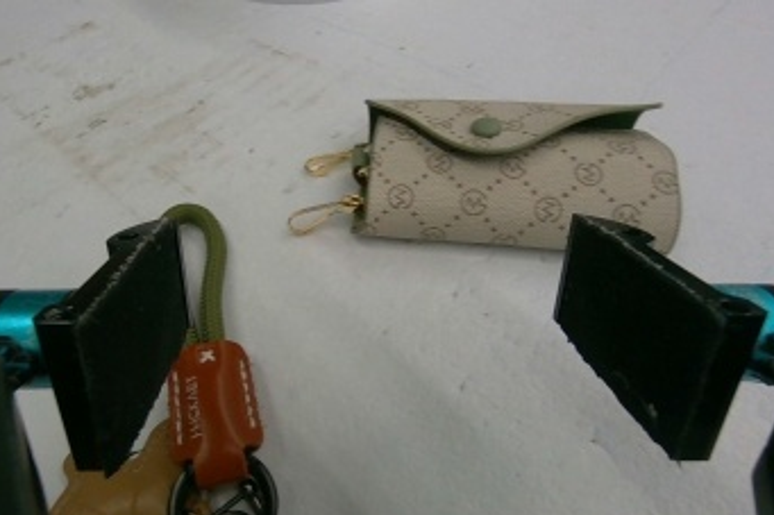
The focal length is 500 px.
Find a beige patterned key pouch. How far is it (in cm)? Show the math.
Pixel: (480, 173)
Opposite edges: (308, 170), (678, 178)
Span in the image = sqrt((678 - 308)^2 + (178 - 170)^2) = 370 px
Physical span: about 13.0 cm
Distance from the camera = focal length * physical span / span in the image = 500 * 13.0 / 370 = 17.6 cm
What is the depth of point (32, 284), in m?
0.180
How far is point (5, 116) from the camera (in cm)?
24.6
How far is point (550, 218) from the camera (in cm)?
16.1
